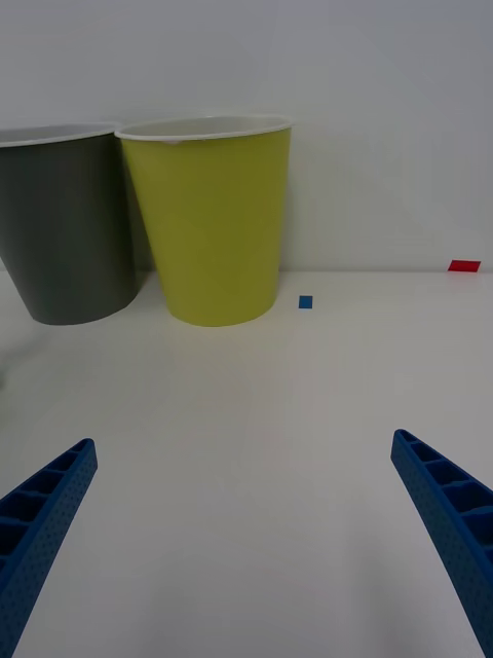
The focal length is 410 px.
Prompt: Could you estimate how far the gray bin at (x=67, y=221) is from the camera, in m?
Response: 0.487 m.

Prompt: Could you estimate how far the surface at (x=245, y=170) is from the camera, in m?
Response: 0.411 m.

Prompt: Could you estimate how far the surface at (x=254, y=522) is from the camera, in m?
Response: 0.294 m.

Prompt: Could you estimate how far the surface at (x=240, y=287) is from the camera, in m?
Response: 0.501 m.

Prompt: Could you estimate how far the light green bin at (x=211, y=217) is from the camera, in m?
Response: 0.441 m.

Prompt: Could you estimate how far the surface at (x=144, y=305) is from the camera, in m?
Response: 0.600 m.

